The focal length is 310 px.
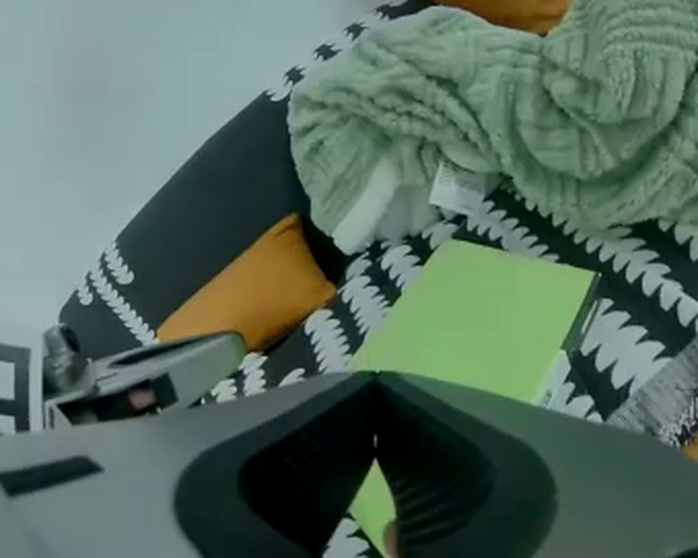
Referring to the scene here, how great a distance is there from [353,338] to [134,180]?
1.681 ft

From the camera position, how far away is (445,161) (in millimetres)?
311

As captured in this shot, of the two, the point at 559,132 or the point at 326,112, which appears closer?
the point at 559,132

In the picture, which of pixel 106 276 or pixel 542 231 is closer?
pixel 542 231

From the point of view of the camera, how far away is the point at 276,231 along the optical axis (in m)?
0.479

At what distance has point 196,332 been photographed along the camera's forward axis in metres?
0.460

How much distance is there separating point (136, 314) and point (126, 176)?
26.8 cm

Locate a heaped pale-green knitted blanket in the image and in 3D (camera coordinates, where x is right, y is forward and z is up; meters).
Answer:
(653,97), at (0.182, 0.113, 0.101)

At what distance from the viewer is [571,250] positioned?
9.37 inches

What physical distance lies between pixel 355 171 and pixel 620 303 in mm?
308

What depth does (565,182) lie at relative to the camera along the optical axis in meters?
0.216

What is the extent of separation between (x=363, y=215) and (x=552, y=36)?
0.283 m

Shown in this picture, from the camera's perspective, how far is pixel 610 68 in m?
0.121

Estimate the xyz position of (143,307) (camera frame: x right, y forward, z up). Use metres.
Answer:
(-0.402, 0.568, -0.067)

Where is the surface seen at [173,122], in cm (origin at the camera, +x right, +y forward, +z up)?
(-32.6, 48.5, 26.9)

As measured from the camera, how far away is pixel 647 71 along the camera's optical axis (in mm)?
107

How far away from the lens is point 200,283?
53.4 cm

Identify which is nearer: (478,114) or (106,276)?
(478,114)

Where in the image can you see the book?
[476,318]
